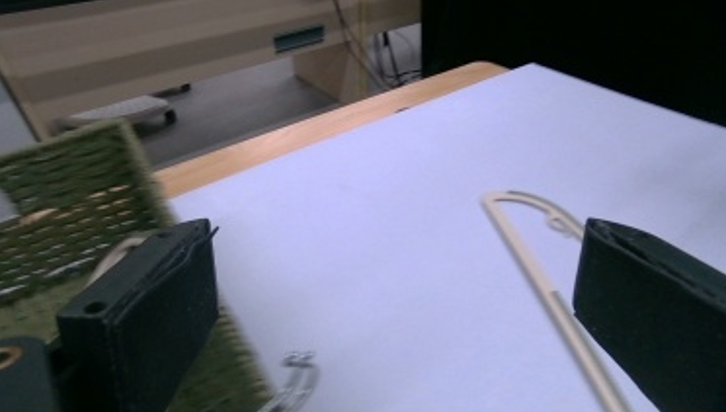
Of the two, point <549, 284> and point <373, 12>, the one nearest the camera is point <549, 284>.
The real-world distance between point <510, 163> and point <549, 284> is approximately one hundred seventy-nine millimetres.
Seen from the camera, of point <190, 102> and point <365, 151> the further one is point <190, 102>.
